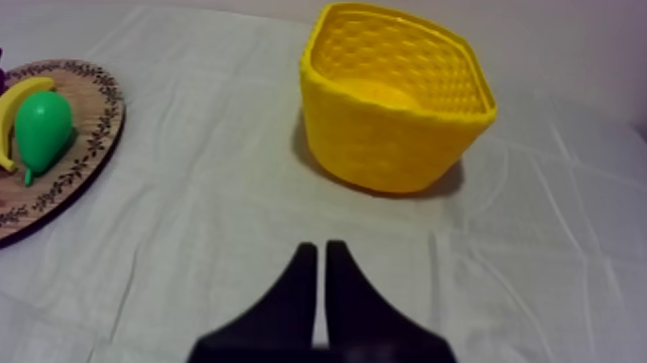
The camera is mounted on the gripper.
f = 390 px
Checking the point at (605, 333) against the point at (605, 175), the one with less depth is the point at (605, 333).
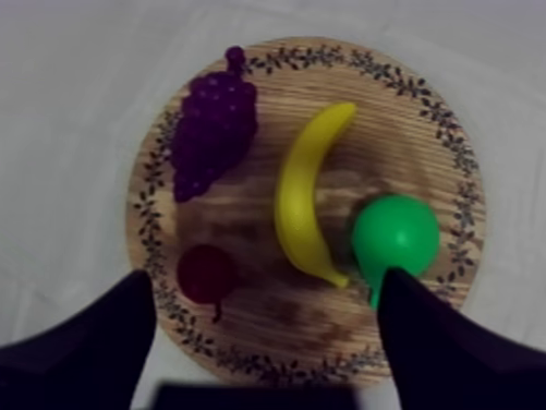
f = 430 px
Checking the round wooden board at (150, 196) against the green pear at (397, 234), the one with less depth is the green pear.
